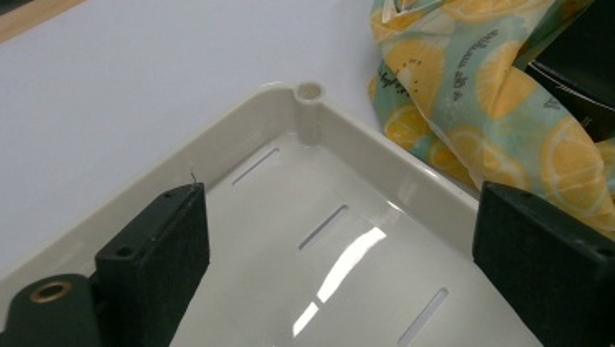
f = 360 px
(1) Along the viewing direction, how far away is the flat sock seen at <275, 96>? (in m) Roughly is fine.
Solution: Not in the image.
(2) Give a pixel on the cloth, and its distance along the optical axis in m.
Solution: <482, 108>, 0.15 m
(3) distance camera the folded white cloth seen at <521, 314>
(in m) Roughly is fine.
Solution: Can't see any folded white cloth.
